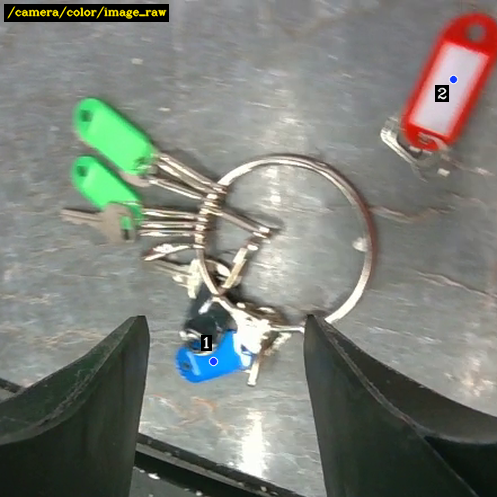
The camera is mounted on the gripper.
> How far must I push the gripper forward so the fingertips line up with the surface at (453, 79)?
Around 8.5 cm
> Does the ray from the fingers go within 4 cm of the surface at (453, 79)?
Nope
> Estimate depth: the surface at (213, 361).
Around 25.8 cm
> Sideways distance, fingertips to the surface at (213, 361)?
0.8 cm left
